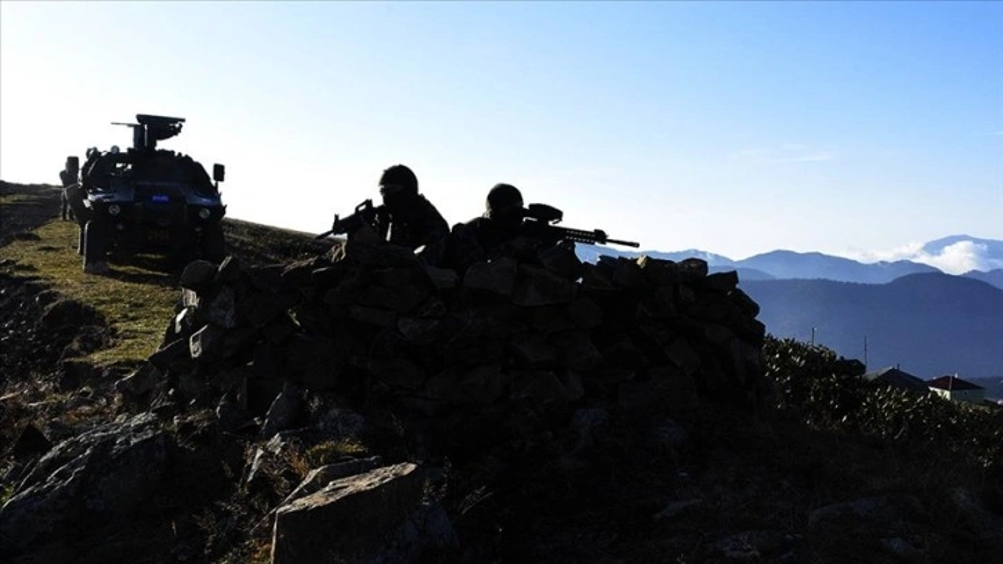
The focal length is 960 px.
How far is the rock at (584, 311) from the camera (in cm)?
766.4
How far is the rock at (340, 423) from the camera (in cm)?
715.2
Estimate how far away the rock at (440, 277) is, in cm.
764.5
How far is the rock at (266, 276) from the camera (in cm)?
826.6
